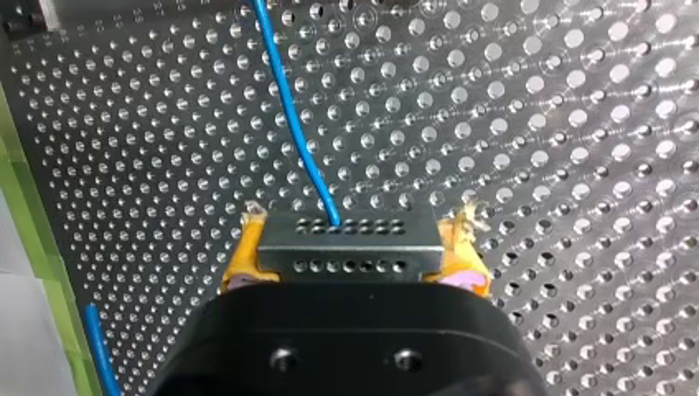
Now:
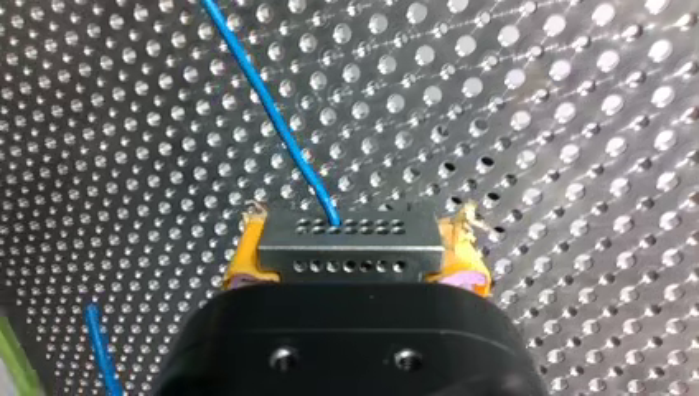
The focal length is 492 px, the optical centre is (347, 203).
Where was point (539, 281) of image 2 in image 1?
out of view
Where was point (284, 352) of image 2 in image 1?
on the gripper
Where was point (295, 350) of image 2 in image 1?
on the gripper
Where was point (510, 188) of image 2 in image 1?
[607, 373]
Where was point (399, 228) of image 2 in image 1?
on the gripper
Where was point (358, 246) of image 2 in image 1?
moved
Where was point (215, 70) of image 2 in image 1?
hidden
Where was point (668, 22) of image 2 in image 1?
out of view
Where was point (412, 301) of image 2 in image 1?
on the gripper
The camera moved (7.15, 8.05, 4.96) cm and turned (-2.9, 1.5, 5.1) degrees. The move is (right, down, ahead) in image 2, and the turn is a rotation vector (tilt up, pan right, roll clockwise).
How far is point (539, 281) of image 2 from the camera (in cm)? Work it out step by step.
Match in image 1: out of view, so can't triangulate
Depth by eye ≈ 27.1 cm
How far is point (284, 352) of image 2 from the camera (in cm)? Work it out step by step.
Match in image 1: it moves with the camera, so can't triangulate
Depth by eye ≈ 7.5 cm
